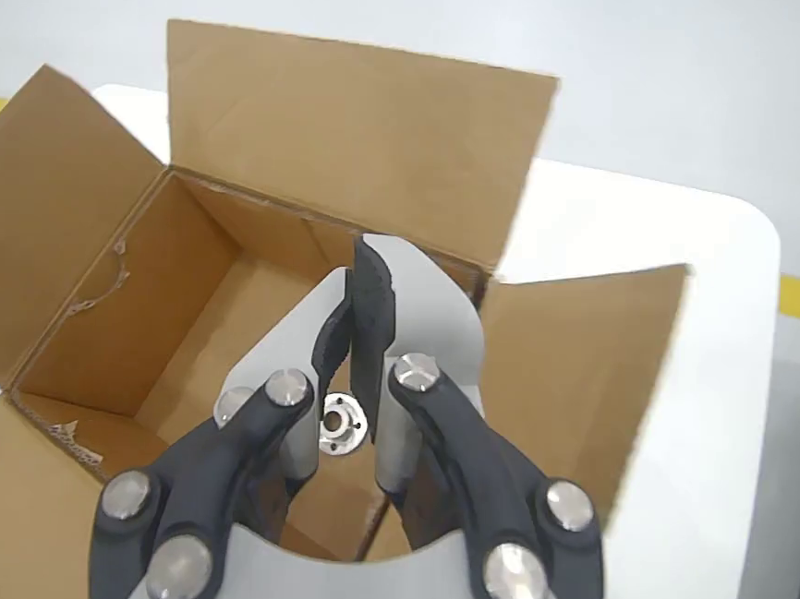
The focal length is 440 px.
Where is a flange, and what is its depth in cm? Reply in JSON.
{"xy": [339, 425], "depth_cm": 41.9}
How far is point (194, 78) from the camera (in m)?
0.350
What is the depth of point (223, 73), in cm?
33.5
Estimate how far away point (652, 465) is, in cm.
34.8
